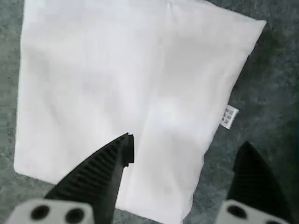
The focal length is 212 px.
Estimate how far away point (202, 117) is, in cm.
16.3
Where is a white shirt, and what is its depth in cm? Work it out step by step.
Location: (126, 79)
Opposite edges: (20, 57), (219, 123)
Apparent size = sqrt((219 - 20)^2 + (123 - 57)^2) = 210 px
True size ≈ 16.7 cm
Distance from the camera = focal length * true size / apparent size = 212 * 16.7 / 210 = 16.9 cm
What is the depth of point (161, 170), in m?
0.177
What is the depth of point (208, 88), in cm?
15.8
